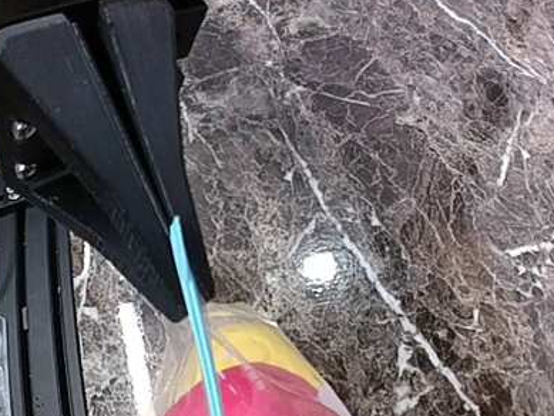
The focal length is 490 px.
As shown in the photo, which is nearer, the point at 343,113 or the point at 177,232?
the point at 177,232

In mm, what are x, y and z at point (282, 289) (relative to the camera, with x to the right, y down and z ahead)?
(4, 53, 314)

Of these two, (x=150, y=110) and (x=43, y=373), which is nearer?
(x=150, y=110)

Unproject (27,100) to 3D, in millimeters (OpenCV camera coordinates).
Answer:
(-55, -24, 97)

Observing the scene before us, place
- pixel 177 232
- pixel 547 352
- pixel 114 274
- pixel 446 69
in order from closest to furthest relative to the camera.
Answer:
1. pixel 177 232
2. pixel 547 352
3. pixel 114 274
4. pixel 446 69

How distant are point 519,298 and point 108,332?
10.84 inches

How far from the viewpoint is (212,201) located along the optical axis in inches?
13.90

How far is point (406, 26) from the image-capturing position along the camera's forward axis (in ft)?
1.429

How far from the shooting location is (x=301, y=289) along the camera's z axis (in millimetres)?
313

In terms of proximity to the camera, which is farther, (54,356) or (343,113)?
(343,113)

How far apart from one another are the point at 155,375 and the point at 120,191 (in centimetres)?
21.9

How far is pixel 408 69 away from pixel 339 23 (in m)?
0.086

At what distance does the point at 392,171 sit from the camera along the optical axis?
0.353 m

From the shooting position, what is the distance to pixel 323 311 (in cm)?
30.4

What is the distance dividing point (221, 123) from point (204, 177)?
0.178 ft

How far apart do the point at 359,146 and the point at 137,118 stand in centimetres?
27.8

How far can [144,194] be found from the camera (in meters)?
0.107

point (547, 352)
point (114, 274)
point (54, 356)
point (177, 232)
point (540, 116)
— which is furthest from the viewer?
point (540, 116)

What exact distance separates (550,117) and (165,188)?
37.3cm

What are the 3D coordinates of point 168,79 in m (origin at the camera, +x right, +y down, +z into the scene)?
(-0.026, -0.031, 0.113)

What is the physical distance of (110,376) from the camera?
0.954 feet

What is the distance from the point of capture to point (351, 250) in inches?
12.78

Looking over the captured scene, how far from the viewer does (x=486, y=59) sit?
0.406 m
